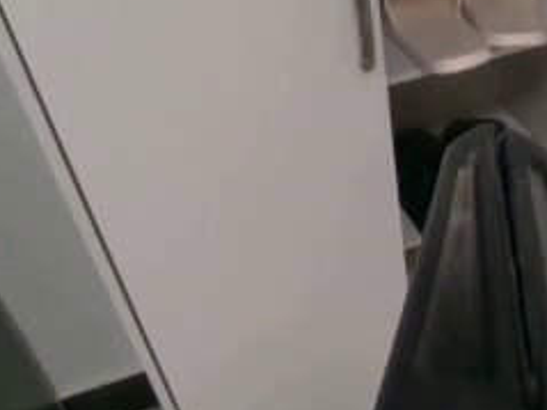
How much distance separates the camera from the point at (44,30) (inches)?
roughly 18.3 in
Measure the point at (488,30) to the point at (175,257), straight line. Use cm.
roughly 30.3 cm
